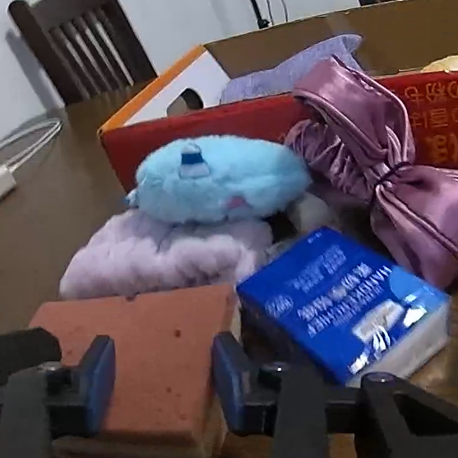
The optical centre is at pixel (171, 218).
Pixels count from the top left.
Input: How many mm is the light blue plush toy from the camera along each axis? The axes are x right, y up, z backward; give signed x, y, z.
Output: [20, 24, -206]
